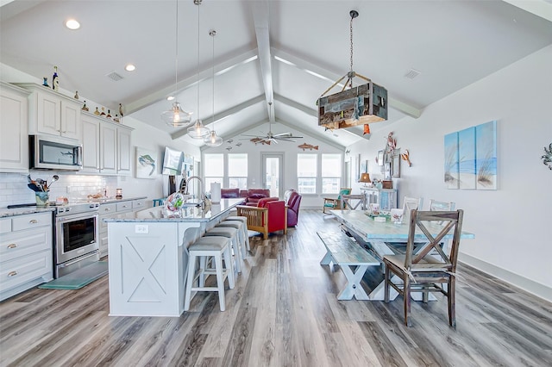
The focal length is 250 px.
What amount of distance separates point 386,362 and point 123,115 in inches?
223

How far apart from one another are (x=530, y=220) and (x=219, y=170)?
30.1 feet

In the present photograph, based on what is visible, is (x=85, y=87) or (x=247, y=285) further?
(x=85, y=87)

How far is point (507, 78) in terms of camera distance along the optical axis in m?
3.09

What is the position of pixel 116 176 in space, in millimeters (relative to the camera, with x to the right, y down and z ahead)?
(-3081, -141, 4836)

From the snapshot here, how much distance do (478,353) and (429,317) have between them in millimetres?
482

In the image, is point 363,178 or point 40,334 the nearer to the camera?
point 40,334

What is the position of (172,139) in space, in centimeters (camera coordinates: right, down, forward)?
(-305, -130, 737)

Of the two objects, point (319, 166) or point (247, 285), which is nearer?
point (247, 285)

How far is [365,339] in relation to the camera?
1.97 m

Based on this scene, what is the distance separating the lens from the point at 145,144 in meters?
5.93

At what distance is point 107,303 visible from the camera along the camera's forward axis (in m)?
2.54

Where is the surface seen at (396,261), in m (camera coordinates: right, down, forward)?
(1.11, 0.72, 2.32)

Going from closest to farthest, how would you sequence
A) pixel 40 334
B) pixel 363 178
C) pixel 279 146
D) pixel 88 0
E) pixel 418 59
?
pixel 40 334, pixel 88 0, pixel 418 59, pixel 363 178, pixel 279 146

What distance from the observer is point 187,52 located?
4191mm

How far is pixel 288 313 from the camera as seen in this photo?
7.71 ft

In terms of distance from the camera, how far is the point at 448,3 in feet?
8.68

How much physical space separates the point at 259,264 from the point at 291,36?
371cm

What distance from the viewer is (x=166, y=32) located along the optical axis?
140 inches

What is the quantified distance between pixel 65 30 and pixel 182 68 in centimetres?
179

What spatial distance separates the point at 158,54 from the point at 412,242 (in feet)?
14.3

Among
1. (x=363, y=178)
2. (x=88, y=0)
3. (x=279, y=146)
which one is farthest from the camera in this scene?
(x=279, y=146)

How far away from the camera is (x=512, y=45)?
2.80 m
